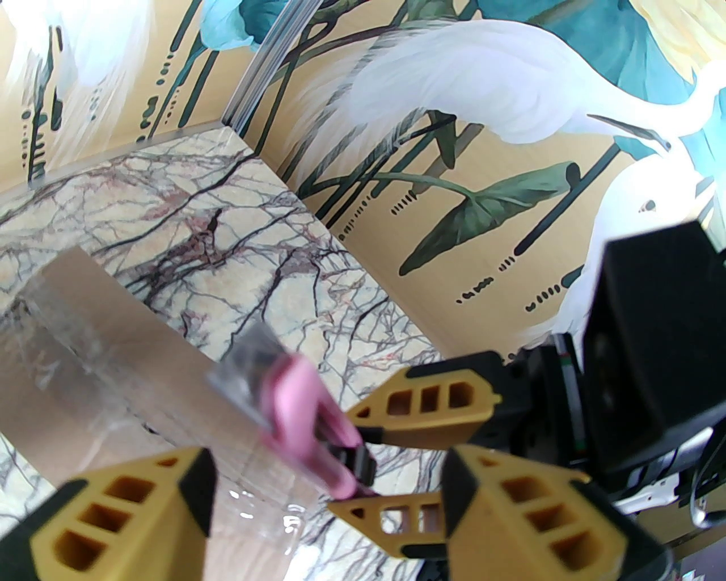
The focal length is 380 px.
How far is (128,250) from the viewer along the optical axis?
41.1cm

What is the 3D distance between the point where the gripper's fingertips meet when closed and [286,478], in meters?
0.141

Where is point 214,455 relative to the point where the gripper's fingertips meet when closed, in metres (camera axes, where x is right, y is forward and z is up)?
(-0.061, 0.099, -0.054)

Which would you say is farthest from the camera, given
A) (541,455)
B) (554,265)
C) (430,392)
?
(554,265)

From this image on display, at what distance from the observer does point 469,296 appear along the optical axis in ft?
2.033

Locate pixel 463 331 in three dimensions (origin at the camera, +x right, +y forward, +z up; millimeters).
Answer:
(241, 653, -94)

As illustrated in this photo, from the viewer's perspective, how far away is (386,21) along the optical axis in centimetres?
47.5

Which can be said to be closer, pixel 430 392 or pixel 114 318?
pixel 430 392

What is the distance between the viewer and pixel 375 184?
24.44 inches

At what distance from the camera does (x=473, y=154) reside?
513 mm

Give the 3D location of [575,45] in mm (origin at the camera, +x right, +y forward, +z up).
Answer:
(343, 352, 325)

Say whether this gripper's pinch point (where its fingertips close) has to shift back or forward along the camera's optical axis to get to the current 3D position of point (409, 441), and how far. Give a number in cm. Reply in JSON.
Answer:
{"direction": "forward", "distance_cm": 4.4}

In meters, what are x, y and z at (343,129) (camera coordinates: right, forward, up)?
(0.022, 0.603, 0.250)

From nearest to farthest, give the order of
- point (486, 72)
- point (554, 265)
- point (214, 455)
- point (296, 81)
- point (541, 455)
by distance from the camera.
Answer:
point (541, 455) → point (214, 455) → point (486, 72) → point (554, 265) → point (296, 81)

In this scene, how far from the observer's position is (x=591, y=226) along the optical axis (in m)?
0.458

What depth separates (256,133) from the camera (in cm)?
69.3

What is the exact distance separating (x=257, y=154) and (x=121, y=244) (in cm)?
38.3

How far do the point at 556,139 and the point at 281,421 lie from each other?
54.4cm

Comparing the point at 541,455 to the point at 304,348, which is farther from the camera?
the point at 304,348

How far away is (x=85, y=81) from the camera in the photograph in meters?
0.340

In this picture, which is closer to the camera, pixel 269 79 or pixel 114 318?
pixel 114 318

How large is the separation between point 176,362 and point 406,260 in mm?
500

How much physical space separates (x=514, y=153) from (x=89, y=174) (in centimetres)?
60.5

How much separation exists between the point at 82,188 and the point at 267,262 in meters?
0.285

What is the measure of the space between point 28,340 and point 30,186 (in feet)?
1.136

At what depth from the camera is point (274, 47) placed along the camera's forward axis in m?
0.563

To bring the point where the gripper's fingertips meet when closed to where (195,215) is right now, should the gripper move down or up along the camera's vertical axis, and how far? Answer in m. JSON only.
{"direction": "up", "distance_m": 0.133}
